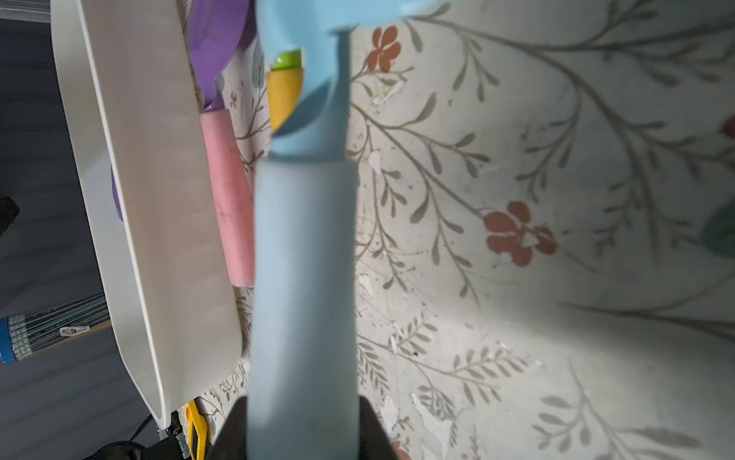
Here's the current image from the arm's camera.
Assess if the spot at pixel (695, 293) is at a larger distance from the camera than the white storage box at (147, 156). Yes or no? no
